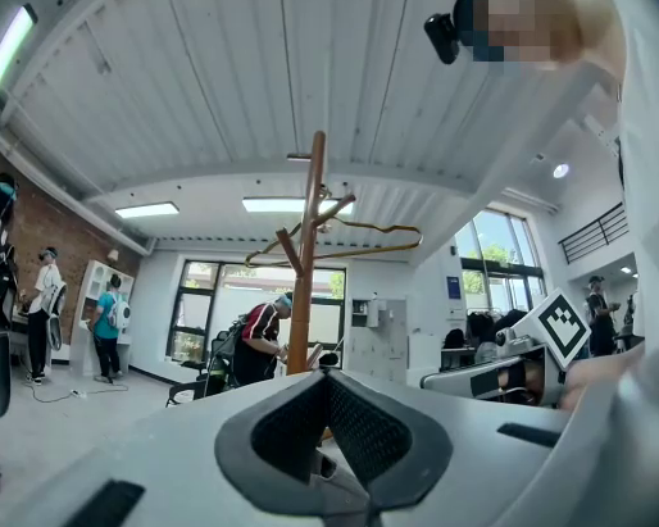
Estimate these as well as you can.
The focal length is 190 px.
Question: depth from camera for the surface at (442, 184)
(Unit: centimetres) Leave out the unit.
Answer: 185

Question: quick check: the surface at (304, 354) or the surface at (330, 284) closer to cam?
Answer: surface at (304, 354)

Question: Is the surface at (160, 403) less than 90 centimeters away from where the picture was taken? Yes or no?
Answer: no

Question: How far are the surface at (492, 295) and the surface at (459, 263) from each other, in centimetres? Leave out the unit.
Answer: 132

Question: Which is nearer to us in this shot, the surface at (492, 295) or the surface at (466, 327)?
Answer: surface at (466, 327)

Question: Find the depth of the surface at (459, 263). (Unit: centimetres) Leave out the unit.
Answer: 369

